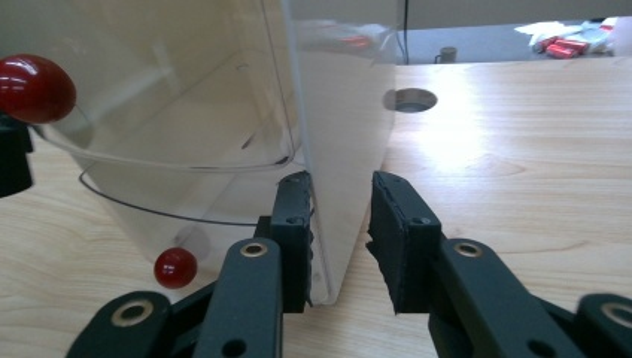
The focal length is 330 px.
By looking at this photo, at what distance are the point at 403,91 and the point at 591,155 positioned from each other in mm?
170

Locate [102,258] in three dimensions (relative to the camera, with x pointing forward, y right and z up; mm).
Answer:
(224, -149, -56)

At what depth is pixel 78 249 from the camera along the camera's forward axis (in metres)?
0.23

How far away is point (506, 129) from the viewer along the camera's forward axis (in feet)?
0.88

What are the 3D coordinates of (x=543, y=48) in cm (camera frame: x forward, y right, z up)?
(175.5, 124.5, 71.1)

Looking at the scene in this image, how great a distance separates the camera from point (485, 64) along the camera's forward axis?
1.180ft

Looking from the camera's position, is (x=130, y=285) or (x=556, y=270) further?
(x=130, y=285)

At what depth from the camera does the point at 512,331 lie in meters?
0.05

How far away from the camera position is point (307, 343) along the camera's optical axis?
161 mm

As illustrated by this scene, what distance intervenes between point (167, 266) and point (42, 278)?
120 mm

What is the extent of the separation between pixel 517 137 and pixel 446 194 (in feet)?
0.30

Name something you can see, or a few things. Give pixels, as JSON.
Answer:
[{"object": "drawer knob", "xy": [33, 88]}]

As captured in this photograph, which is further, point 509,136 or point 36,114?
point 509,136

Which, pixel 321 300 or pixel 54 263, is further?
pixel 54 263

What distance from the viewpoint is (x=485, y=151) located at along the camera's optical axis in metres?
0.25

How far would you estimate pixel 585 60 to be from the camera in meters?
0.34

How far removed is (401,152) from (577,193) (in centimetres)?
11.8

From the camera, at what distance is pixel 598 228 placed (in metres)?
0.18
